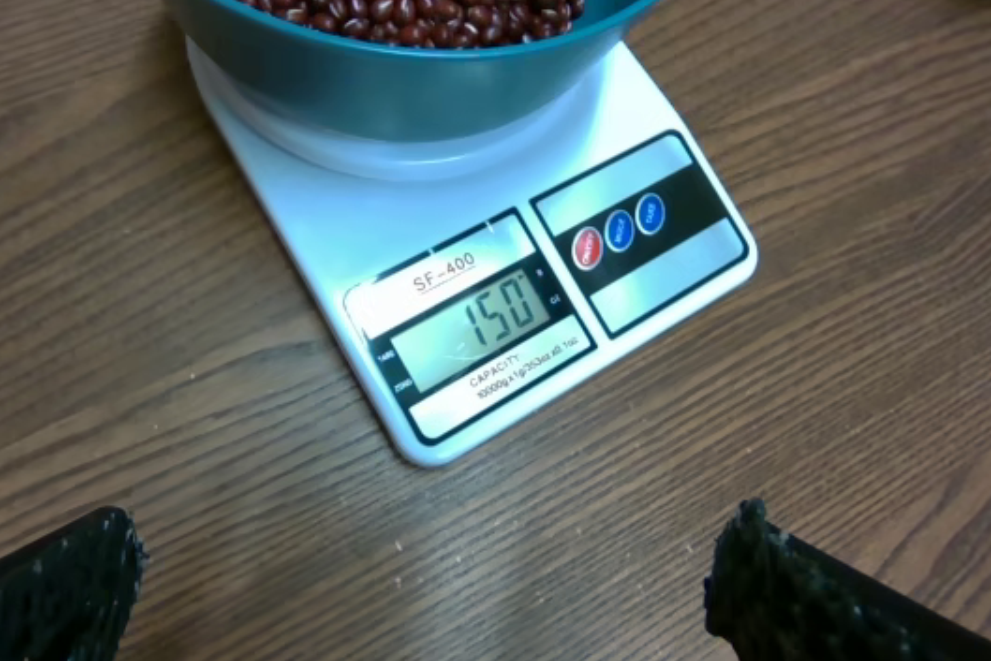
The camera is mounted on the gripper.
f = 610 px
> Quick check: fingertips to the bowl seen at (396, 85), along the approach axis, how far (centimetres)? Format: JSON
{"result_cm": 7.7}
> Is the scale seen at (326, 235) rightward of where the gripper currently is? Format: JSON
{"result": false}
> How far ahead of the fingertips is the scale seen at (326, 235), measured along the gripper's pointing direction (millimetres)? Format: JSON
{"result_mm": 122}
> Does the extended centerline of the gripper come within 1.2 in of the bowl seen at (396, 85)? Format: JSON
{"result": false}
